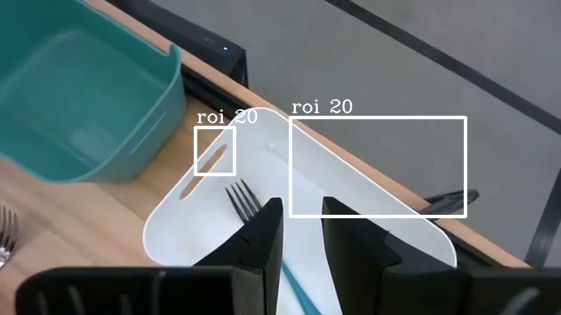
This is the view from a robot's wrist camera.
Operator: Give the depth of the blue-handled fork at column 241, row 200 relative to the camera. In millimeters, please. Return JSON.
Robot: {"answer_mm": 272}
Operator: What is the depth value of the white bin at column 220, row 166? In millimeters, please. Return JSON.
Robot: {"answer_mm": 248}
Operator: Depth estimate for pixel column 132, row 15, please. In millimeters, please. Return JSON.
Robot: {"answer_mm": 752}
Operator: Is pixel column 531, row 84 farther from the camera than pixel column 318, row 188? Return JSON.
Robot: {"answer": true}
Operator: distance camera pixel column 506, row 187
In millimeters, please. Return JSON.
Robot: {"answer_mm": 1206}
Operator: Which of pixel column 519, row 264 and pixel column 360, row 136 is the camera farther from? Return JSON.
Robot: {"answer": "pixel column 360, row 136"}
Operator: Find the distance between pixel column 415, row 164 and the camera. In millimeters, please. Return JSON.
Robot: {"answer_mm": 1209}
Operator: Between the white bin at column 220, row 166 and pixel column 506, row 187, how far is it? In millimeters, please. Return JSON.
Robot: {"answer_mm": 1408}
